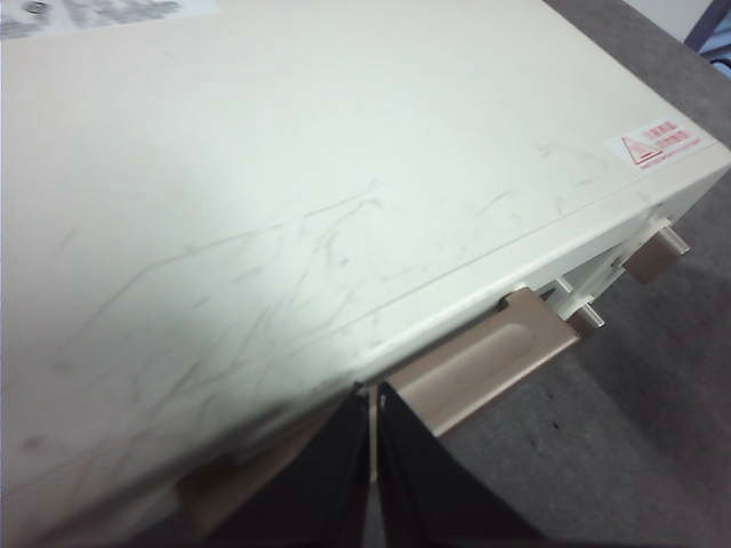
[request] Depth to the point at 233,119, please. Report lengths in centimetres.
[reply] 19.7 centimetres
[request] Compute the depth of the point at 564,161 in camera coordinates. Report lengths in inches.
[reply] 8.6 inches
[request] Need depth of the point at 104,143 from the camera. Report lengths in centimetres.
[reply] 17.8 centimetres
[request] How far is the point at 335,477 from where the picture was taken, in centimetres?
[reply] 7.9 centimetres
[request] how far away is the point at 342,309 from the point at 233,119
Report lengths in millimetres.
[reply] 91 millimetres
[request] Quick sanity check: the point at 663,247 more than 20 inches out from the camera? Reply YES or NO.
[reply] NO
